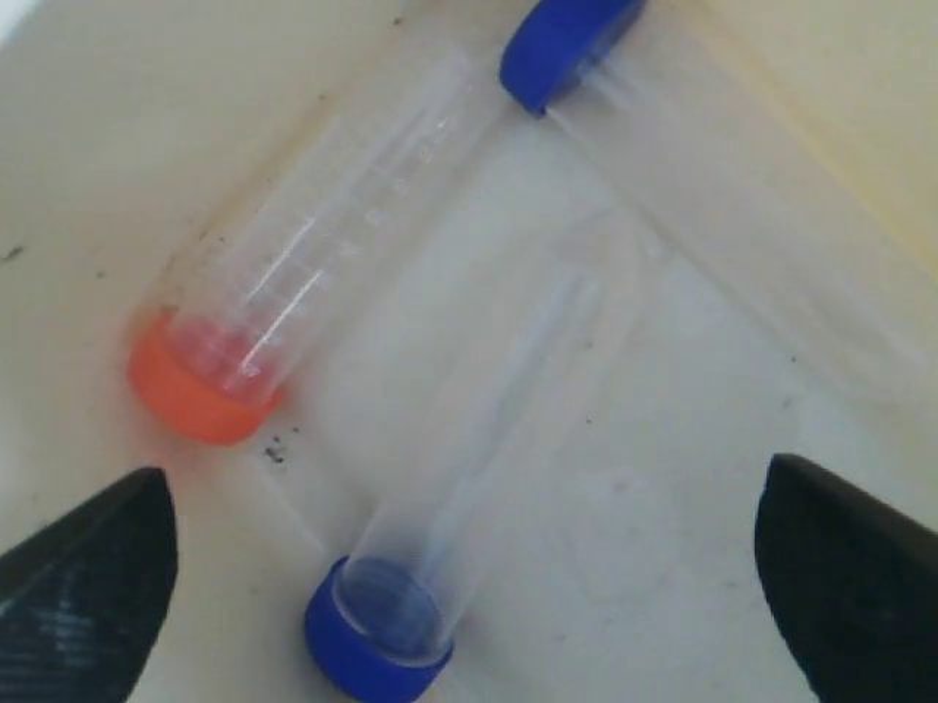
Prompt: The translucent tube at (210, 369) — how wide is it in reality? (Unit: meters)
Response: about 0.031 m

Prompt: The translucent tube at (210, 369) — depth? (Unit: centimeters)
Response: about 16.4 cm

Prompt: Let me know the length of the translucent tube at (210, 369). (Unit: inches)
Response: about 4.4 in

